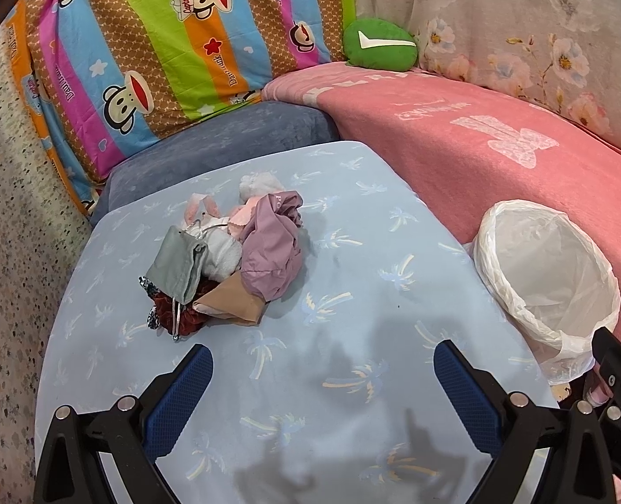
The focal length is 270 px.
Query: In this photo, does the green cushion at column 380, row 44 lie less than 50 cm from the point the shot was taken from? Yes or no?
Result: No
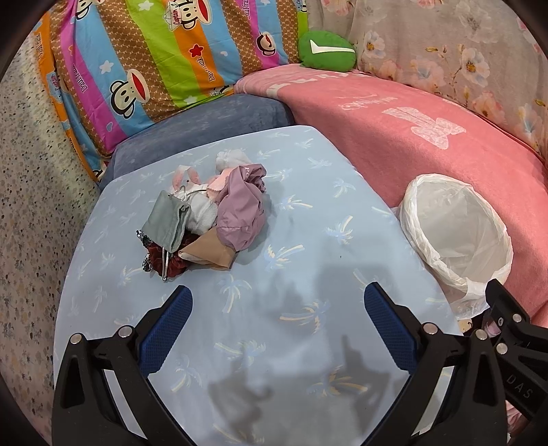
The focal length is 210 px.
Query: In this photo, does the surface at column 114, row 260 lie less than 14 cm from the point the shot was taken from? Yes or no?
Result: No
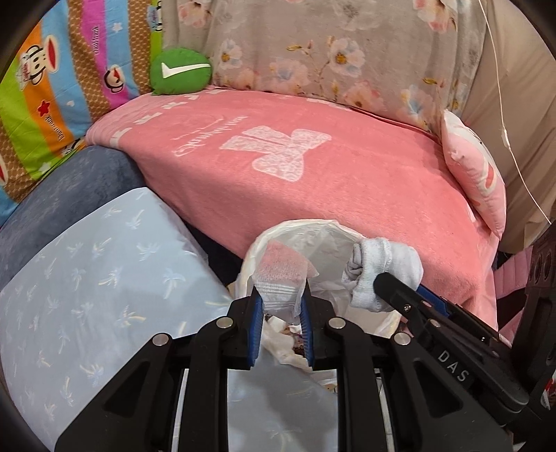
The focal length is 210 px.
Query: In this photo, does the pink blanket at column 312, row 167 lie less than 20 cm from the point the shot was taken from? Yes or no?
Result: No
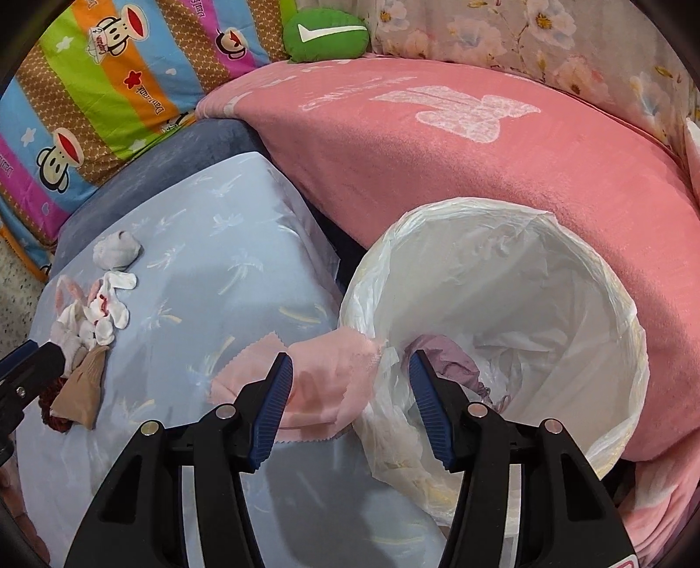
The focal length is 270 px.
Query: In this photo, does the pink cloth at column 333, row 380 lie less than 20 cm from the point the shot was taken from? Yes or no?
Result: Yes
